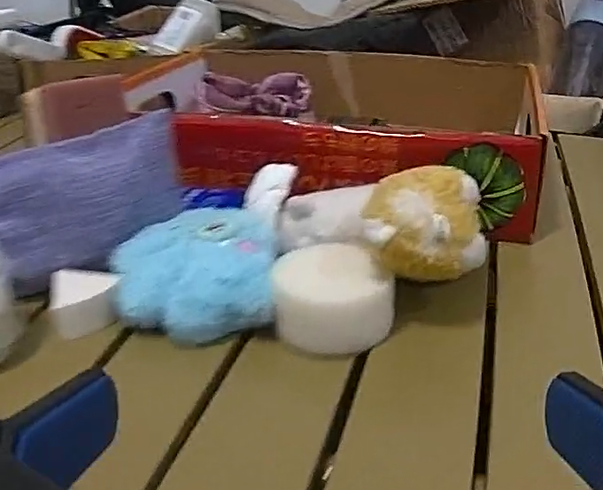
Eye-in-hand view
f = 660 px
Which is more close to camera, the point at (145,455) or the point at (407,113)?
=> the point at (145,455)
Which sits in front relative to the camera, the point at (106,55) or the point at (335,435)?
=> the point at (335,435)
Where along the depth axis is the point at (419,477), counting from the camera?
=> approx. 23.4 centimeters
